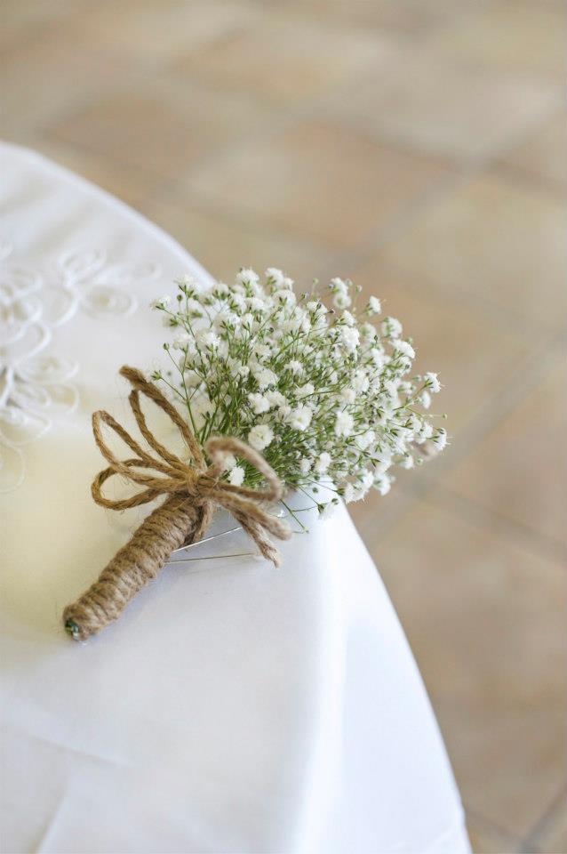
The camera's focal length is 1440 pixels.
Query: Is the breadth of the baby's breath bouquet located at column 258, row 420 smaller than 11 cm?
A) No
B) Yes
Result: B)
